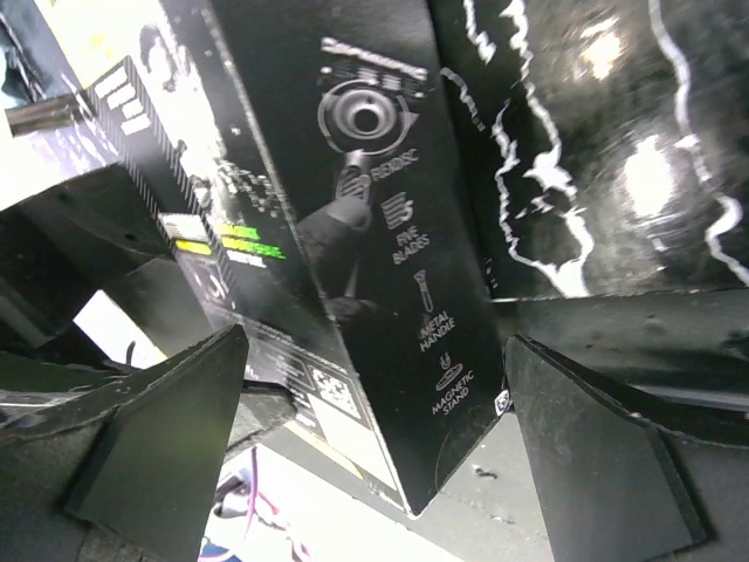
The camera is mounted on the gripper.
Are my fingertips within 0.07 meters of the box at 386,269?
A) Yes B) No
A) Yes
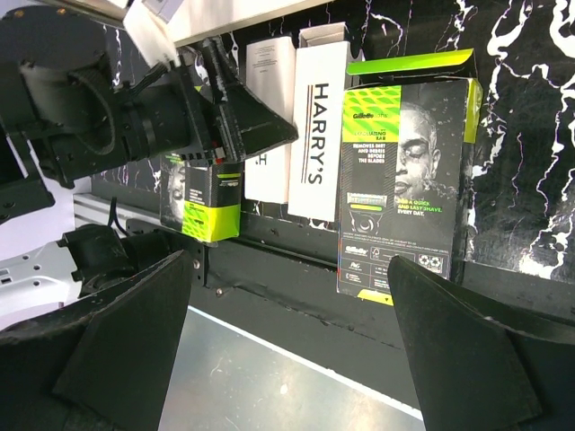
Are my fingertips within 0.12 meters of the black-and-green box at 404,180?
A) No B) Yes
A) No
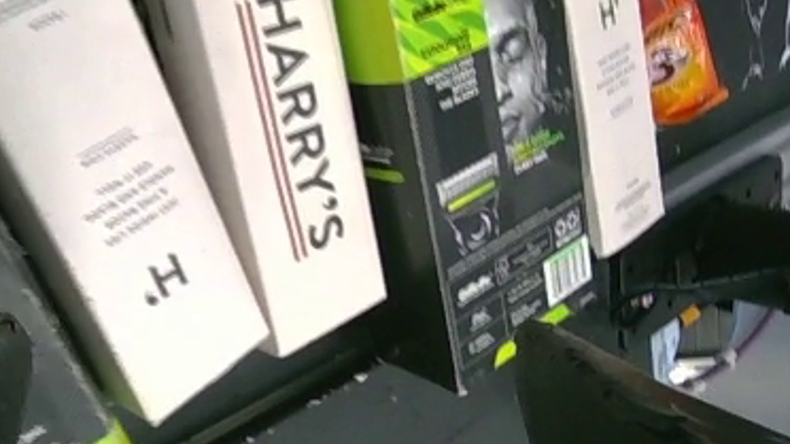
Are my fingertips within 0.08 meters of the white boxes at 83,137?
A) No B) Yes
A) No
